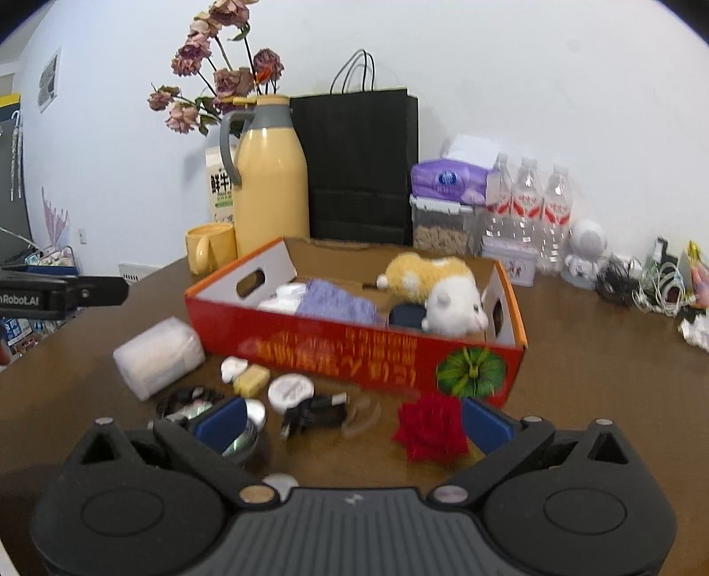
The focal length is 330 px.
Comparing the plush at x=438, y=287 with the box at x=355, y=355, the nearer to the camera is the box.
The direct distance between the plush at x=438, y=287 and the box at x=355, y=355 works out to 115 millimeters.
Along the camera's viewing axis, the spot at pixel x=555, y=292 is 507 millimeters out.
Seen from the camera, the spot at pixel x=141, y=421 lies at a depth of 246 millimeters.
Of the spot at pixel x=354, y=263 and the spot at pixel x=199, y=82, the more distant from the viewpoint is the spot at pixel x=199, y=82.
